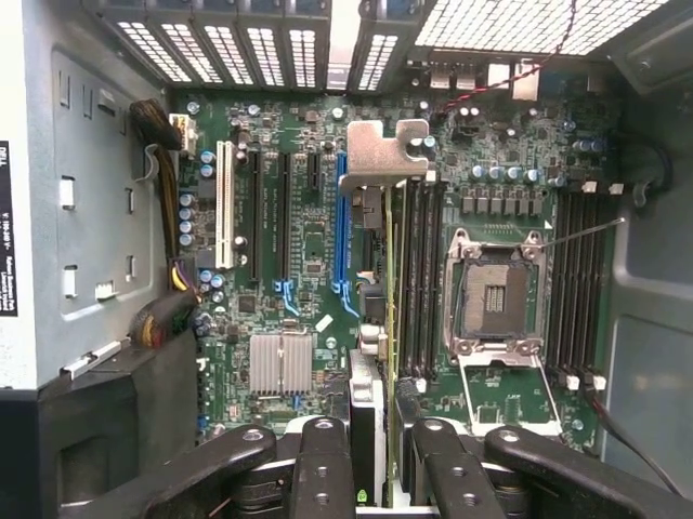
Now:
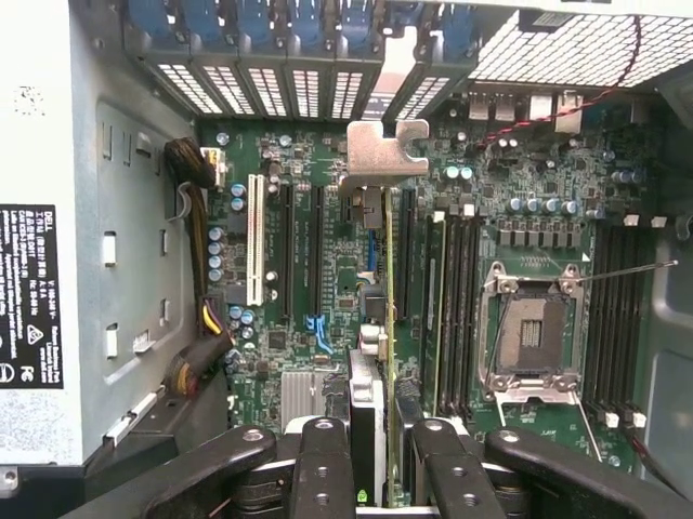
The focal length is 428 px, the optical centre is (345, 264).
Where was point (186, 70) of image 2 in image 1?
[146, 29]
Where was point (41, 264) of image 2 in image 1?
out of view
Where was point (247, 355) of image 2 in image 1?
[218, 318]
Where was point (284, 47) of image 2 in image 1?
[235, 3]
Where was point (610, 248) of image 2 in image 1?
[571, 215]
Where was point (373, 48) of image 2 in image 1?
[320, 4]
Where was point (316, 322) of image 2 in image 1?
[283, 285]
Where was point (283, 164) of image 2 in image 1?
[251, 133]
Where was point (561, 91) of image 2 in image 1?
[518, 59]
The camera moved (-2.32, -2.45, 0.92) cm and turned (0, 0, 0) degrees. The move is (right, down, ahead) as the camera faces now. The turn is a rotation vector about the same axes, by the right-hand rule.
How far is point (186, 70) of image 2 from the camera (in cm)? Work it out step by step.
Match in image 1: (146, 29)
Lens distortion: small
Corrected for the turn = (146, 29) rotated by (0, 0, 0) degrees = (146, 29)
Disparity in y = 29 - 70 = -41 px
Pixels from centre = 29 - 264 = -235 px
Depth = (focal length × move down - pixels from centre × move ahead) / disparity = (428 × (-2.45) - (-235) × 0.92) / (-41) = (-1048.6 - (-216.2)) / (-41) = -832.4 / (-41) = 20.3 cm
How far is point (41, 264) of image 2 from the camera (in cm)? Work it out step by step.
Match in image 1: out of view, so can't triangulate
Estimated depth ≈ 14.5 cm
